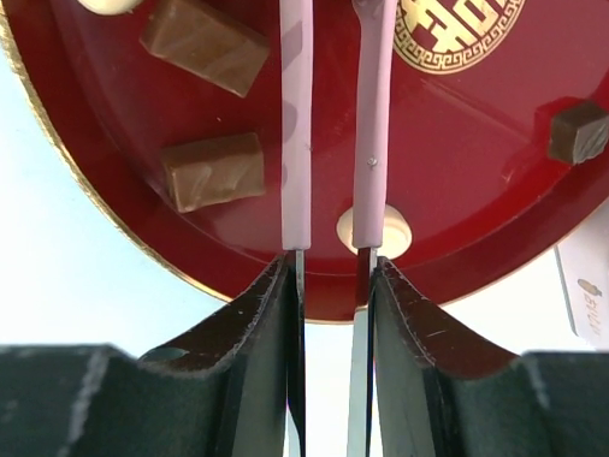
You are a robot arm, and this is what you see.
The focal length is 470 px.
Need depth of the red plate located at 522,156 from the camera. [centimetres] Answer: 23.9 centimetres
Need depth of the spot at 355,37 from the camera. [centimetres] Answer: 17.1 centimetres
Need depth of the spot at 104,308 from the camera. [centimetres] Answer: 20.1 centimetres
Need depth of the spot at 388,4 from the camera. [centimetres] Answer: 13.9 centimetres
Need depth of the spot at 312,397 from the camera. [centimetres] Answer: 29.1 centimetres
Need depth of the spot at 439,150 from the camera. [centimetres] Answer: 21.6 centimetres
